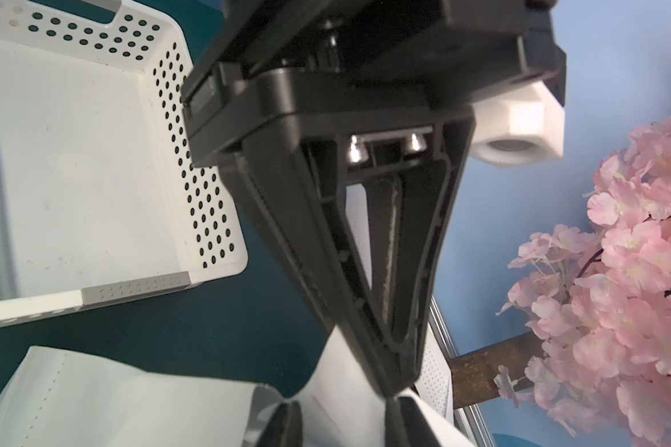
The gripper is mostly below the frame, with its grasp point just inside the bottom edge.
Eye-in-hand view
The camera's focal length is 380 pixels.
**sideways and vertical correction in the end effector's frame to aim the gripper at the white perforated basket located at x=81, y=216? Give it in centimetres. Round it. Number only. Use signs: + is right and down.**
(-25, 8)

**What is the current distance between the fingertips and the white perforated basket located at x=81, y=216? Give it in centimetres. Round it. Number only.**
37

